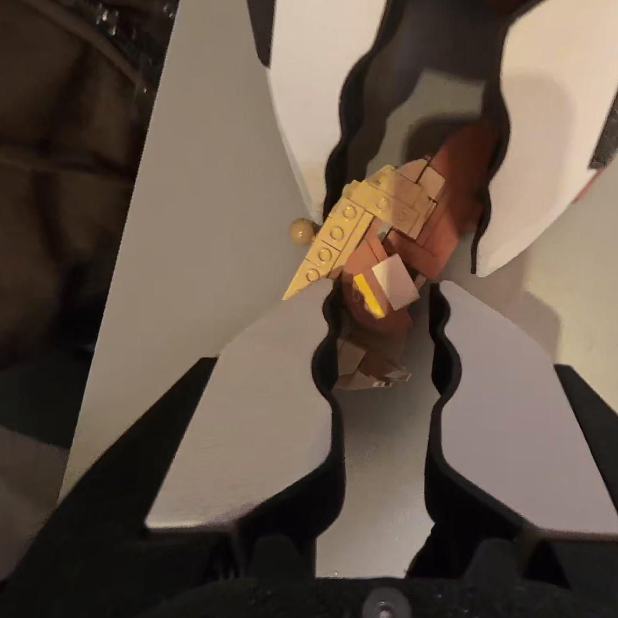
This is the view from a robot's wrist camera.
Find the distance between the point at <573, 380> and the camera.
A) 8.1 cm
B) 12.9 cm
A
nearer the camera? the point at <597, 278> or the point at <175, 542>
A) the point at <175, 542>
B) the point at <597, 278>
A
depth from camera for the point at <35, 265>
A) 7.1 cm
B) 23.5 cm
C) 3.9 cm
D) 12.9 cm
B
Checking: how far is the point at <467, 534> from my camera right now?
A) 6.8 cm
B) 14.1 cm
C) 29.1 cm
A
